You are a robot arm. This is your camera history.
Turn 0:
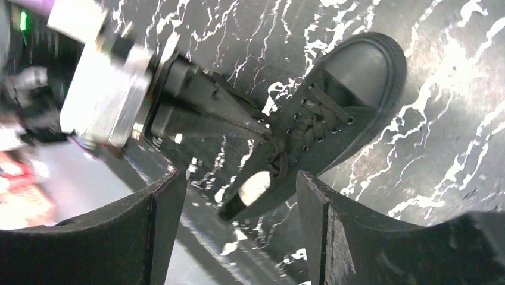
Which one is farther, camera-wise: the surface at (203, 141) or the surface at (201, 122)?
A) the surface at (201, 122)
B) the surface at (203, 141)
B
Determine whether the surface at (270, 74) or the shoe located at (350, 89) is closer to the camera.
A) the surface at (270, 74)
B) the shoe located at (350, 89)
B
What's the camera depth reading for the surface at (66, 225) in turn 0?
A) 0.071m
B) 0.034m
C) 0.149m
A
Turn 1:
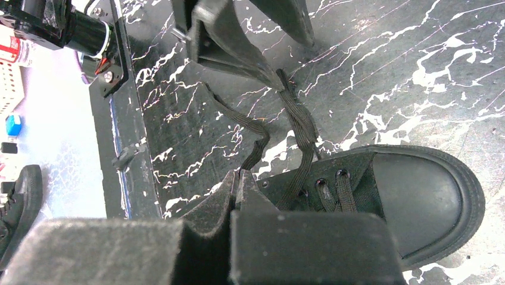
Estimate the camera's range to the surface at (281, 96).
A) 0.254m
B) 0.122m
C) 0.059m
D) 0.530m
A
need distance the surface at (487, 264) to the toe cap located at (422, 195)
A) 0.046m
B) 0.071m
B
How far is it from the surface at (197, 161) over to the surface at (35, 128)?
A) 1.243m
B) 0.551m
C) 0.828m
B
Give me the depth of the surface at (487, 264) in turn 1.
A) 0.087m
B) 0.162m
B
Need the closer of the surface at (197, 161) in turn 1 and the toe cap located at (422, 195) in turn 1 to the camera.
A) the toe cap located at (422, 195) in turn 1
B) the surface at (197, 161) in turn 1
A
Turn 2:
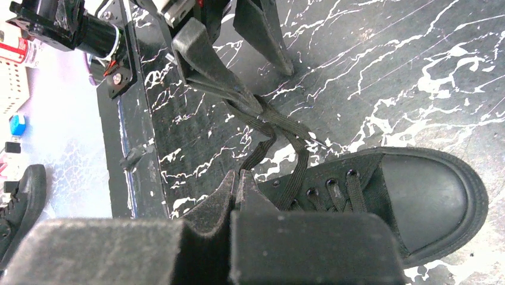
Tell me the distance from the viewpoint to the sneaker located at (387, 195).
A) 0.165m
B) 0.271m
A
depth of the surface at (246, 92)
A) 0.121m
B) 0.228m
B
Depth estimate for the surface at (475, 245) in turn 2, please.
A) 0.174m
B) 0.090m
A
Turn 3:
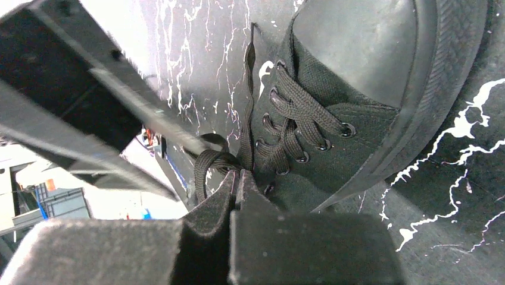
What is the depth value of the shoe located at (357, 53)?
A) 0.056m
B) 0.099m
B
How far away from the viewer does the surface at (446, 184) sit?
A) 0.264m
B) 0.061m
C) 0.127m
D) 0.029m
C
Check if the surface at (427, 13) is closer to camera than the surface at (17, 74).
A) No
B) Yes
B
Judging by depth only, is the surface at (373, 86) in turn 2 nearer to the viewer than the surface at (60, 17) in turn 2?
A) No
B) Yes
B
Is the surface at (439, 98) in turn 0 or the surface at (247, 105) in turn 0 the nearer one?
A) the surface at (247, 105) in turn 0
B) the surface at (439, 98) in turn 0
B
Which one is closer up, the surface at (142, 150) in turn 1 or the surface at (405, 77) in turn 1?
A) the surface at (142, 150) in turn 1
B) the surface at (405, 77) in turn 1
B
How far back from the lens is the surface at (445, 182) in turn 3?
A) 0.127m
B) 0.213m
A
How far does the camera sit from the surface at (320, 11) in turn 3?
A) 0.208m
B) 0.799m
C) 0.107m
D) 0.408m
C
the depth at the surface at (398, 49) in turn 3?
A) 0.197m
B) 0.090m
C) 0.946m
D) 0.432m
B
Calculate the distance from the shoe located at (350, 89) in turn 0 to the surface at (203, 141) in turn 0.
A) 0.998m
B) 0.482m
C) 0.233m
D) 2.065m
C
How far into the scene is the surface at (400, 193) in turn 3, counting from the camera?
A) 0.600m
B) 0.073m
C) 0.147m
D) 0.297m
C
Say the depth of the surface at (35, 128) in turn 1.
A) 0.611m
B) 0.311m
A
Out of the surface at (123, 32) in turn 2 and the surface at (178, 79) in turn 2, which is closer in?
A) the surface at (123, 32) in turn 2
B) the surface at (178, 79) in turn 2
B
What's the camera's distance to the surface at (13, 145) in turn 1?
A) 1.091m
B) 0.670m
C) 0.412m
B
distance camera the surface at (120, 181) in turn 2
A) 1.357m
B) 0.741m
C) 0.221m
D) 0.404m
D
